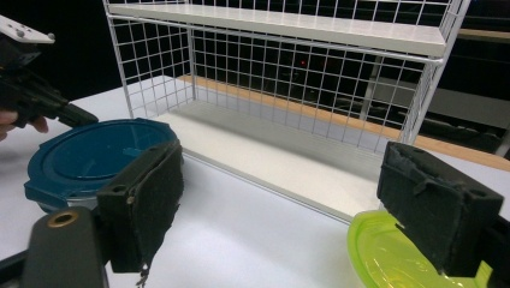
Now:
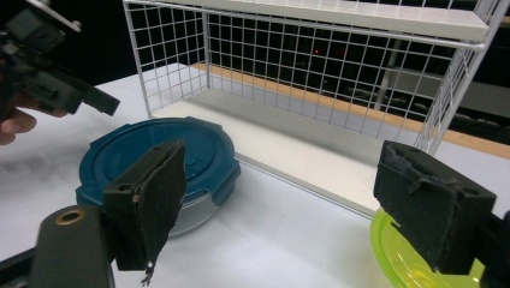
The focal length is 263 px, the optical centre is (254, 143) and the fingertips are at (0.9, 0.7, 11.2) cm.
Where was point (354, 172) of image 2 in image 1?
[336, 180]
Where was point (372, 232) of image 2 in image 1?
[349, 237]
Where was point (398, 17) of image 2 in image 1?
[369, 34]
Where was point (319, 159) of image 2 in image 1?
[301, 167]
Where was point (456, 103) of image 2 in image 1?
[423, 114]
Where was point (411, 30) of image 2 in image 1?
[383, 46]
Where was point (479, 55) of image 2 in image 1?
[439, 69]
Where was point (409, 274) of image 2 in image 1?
[384, 278]
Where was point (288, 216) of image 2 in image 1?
[267, 222]
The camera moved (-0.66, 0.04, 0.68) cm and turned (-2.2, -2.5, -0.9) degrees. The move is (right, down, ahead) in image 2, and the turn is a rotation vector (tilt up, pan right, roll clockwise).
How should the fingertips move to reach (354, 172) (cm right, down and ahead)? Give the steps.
Match in image 1: (336, 180)
Lens distortion: small
Corrected for the turn = (336, 180) rotated by (2.2, 2.5, 0.9) degrees = (348, 172)
Parallax in x = 348 - 354 = -6 px, too small to triangulate
Depth ≈ 33.2 cm
Right of the camera = (x - centre x) · depth / focal length = (354 - 254) · 33.2 / 263 = 12.6 cm
Down from the camera = (y - centre y) · depth / focal length = (172 - 143) · 33.2 / 263 = 3.7 cm
From the fingertips = (right, down, depth) - fingertips = (12.6, 3.7, 33.2) - (0.9, 0.7, 11.2) = (11.7, 3.0, 22.0) cm
Would closing now pinch that exact spot? no
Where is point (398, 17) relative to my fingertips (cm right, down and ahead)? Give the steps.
Match in image 1: (369, 34)
Lens distortion: small, but the point shifts too little to triangulate reliably
Depth ≈ 20.3 cm
Right of the camera ≈ 11.3 cm
Down from the camera ≈ -9.9 cm
From the fingertips = (right, down, depth) - fingertips = (11.3, -9.9, 20.3) - (0.9, 0.7, 11.2) = (10.4, -10.6, 9.1) cm
Would closing now pinch that exact spot? no
